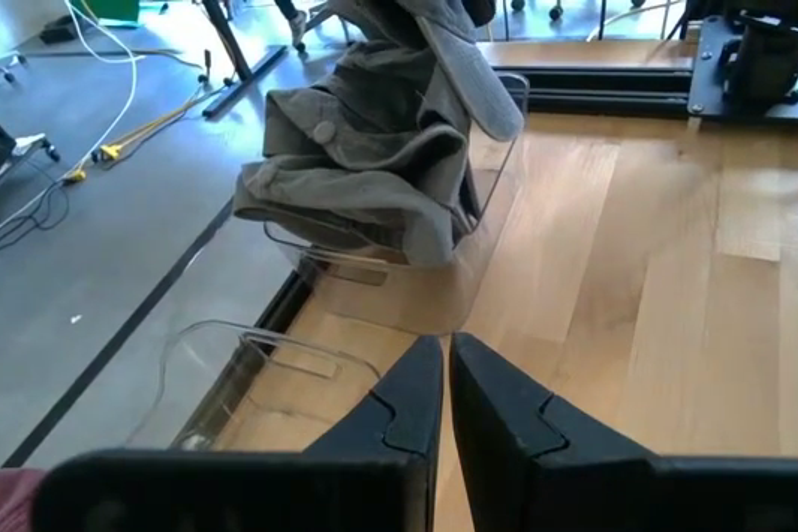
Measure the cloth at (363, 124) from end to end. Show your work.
Actual size ~ 15.7 cm
Edges: (339, 247), (381, 41)
Size in pixels = sqrt((381 - 339)**2 + (247 - 41)**2) = 210 px
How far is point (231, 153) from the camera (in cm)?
253.1
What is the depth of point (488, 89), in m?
0.31
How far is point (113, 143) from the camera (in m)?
2.90
